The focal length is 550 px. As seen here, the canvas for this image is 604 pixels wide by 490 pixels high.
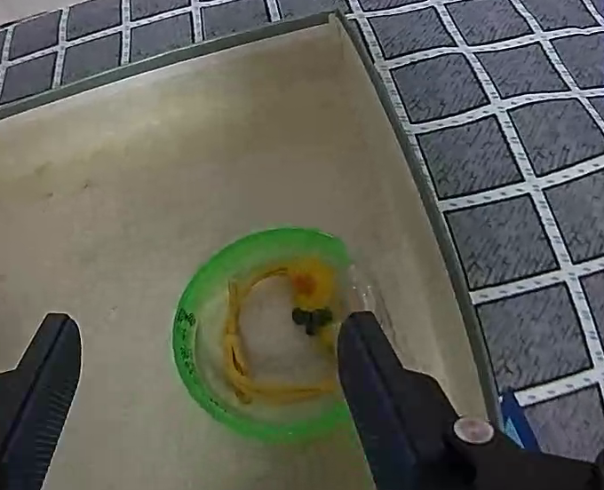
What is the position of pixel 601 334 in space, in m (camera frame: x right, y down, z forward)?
(0.109, 0.034, 0.175)

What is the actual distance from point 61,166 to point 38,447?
0.19m

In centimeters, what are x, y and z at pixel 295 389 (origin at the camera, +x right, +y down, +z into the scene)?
(-0.1, 4.6, 17.2)

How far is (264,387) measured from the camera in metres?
0.17

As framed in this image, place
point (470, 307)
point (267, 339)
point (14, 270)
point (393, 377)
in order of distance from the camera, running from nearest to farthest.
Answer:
point (393, 377) < point (470, 307) < point (267, 339) < point (14, 270)

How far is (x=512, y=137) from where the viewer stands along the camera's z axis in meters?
0.22

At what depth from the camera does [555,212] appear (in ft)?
0.65

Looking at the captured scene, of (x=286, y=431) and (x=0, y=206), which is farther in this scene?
(x=0, y=206)

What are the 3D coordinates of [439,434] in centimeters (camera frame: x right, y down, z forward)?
(2.3, 3.0, 8.2)

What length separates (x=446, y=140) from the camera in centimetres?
22.2

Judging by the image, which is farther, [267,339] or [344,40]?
[344,40]

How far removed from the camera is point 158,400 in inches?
7.19

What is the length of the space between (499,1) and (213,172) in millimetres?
176

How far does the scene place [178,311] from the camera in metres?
0.18

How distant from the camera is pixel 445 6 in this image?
260 millimetres

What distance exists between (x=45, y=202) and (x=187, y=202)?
0.235ft

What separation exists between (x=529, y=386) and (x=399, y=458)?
0.363 ft

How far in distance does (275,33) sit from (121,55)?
106 millimetres

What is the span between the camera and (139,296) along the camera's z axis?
20.3 centimetres

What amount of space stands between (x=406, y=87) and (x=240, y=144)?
8.0cm

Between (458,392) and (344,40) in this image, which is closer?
(458,392)

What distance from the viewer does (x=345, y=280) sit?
0.18 m

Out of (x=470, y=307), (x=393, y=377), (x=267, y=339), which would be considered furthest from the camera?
(x=267, y=339)
